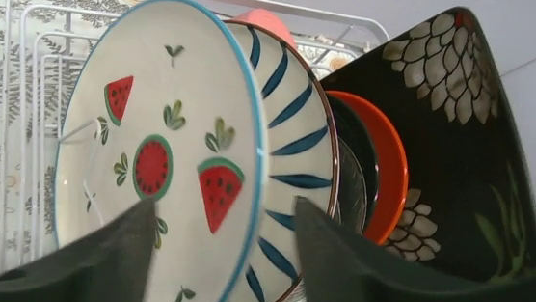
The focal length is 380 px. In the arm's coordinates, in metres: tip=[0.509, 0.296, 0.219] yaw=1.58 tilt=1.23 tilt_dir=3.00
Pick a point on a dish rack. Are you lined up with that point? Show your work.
Dish rack: pixel (32, 134)
Going straight down, the gripper lands at: (187, 225)
Offset right in the image ≈ -0.096 m
Offset up in the image ≈ 0.088 m
Image right, in the arm's axes = (cos(yaw), sin(yaw)) = (cos(1.58), sin(1.58)) = (-0.009, 1.000)
Image up, in the arm's axes = (-sin(yaw), cos(yaw)) = (-1.000, -0.009)
Move = offset right · image right + offset up · image up = -0.096 · (-0.009, 1.000) + 0.088 · (-1.000, -0.009) = (-0.087, -0.097) m
New position = tip + move = (0.509, 0.296) + (-0.087, -0.097) = (0.422, 0.199) m
Length of the move = √((-0.087)² + (-0.097)²) = 0.130 m
Lined up (within 0.02 m)? 0.130 ≥ 0.02, so no
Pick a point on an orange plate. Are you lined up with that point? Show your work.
Orange plate: pixel (388, 144)
Going straight down, the gripper lands at: (187, 225)
Offset right in the image ≈ 0.157 m
Offset up in the image ≈ 0.071 m
Image right, in the arm's axes = (cos(yaw), sin(yaw)) = (cos(1.58), sin(1.58)) = (-0.009, 1.000)
Image up, in the arm's axes = (-sin(yaw), cos(yaw)) = (-1.000, -0.009)
Move = offset right · image right + offset up · image up = 0.157 · (-0.009, 1.000) + 0.071 · (-1.000, -0.009) = (-0.072, 0.156) m
New position = tip + move = (0.509, 0.296) + (-0.072, 0.156) = (0.437, 0.452) m
Length of the move = √((-0.072)² + 0.156²) = 0.172 m
Lined up (within 0.02 m)? 0.172 ≥ 0.02, so no
